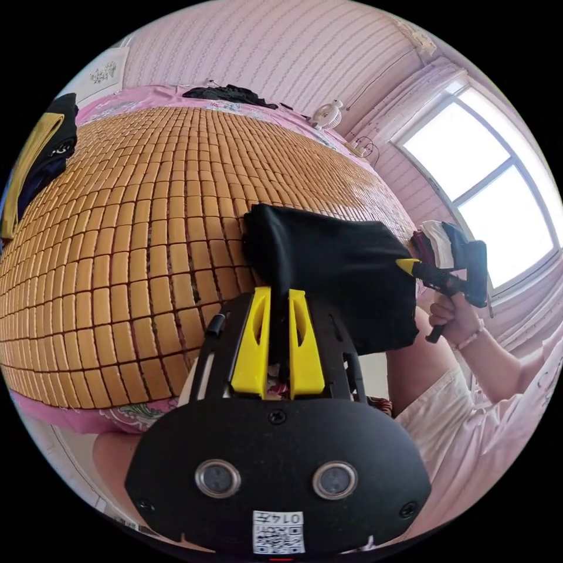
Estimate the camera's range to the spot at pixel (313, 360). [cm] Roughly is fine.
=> 7
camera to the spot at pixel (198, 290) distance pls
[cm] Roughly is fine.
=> 19
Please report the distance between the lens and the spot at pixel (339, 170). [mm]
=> 662
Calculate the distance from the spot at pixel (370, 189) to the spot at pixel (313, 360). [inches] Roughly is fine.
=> 43
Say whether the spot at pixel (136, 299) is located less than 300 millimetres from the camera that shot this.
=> yep
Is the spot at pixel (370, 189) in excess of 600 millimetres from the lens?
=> yep
